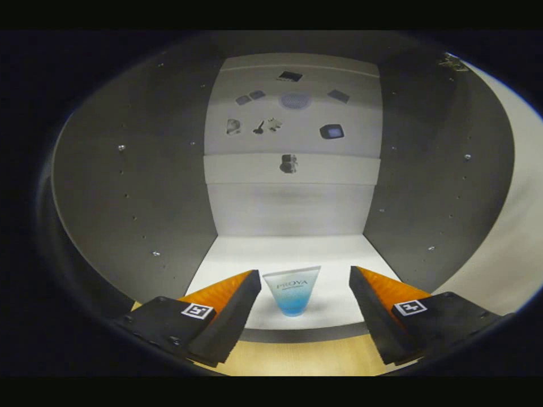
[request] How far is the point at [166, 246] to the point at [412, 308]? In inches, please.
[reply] 11.8 inches
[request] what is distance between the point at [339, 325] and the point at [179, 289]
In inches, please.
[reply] 10.3 inches
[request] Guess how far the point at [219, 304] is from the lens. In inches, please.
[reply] 3.7 inches
